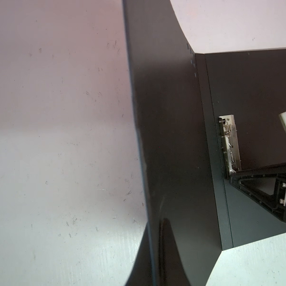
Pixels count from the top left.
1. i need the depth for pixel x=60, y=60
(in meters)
0.241 m
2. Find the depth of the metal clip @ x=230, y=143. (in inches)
9.6 in
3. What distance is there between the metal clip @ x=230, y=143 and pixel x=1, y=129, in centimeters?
32.8 cm
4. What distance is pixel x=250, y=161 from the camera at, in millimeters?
261 mm
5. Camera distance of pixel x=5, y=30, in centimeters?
23.5 cm
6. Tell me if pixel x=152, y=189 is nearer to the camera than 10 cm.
yes
